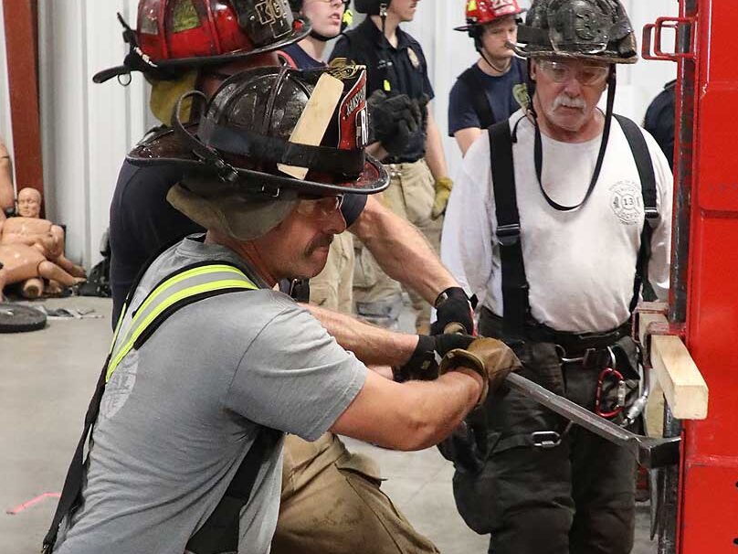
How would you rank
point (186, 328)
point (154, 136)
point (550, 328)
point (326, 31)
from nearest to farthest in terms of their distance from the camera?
point (186, 328), point (154, 136), point (550, 328), point (326, 31)

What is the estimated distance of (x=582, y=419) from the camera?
2.42 metres

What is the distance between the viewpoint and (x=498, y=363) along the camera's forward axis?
8.85 ft

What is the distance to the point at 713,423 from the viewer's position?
191cm

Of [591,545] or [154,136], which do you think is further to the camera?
[591,545]

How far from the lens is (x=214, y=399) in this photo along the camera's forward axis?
2209mm

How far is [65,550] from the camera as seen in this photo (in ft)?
7.74

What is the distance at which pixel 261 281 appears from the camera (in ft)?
7.90

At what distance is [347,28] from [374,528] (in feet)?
18.1

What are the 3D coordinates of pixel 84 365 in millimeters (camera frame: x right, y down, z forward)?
(-1808, 561, 8154)

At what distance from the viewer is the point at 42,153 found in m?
10.9

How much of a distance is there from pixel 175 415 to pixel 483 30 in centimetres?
594

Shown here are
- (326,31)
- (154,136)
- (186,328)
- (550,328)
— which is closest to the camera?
(186,328)

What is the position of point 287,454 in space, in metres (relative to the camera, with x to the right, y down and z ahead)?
(-0.20, 0.44, 3.13)

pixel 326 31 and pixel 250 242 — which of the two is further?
pixel 326 31

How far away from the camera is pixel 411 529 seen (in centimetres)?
312

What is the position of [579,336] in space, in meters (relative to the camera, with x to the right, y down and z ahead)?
(0.61, 0.17, 3.69)

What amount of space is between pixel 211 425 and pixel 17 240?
832 centimetres

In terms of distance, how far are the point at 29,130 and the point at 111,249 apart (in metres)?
7.95

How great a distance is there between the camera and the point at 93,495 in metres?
2.33

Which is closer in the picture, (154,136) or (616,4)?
(154,136)

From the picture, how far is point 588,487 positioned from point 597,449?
0.40ft

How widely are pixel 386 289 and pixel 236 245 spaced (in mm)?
5507
